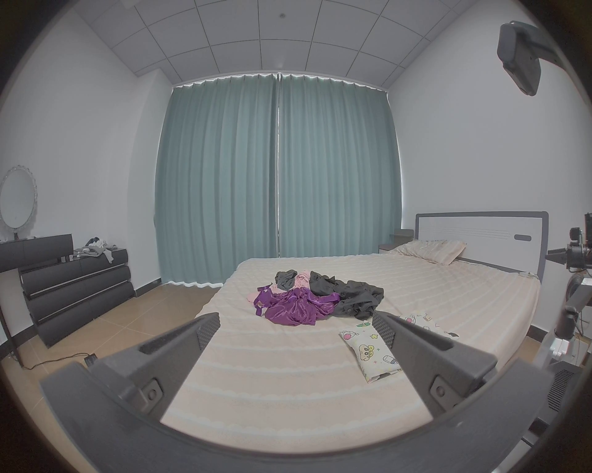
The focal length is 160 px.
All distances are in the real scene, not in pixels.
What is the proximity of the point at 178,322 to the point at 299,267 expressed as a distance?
1109 millimetres

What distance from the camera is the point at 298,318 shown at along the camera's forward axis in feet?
1.66

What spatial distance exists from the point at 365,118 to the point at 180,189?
2632 mm

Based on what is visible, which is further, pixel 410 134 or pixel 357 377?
pixel 410 134

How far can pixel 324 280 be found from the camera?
71.7cm

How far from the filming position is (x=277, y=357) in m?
0.35

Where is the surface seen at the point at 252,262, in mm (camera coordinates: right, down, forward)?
(-383, 230, 1394)

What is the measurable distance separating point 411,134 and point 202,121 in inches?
107.04

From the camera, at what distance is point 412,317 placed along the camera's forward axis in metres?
0.40

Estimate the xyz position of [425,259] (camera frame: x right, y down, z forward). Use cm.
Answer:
(116.4, 20.1, 118.7)

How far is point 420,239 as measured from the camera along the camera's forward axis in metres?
1.62

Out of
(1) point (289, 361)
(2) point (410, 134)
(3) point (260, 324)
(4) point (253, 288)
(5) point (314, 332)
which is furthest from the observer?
(2) point (410, 134)

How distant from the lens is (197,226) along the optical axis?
1715 millimetres

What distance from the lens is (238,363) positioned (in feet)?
1.05

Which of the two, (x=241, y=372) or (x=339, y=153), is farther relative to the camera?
(x=339, y=153)

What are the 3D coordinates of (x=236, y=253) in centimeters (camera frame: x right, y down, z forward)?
(-68.7, 19.9, 178.8)

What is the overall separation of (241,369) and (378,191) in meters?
2.24

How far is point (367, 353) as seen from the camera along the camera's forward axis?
0.31m

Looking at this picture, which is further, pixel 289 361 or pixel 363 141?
pixel 363 141

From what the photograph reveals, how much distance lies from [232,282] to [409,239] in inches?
80.69

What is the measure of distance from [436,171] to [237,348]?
2.22m

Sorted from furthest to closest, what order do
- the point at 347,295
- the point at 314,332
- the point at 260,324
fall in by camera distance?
the point at 347,295 → the point at 260,324 → the point at 314,332

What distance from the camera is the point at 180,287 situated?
5.539ft
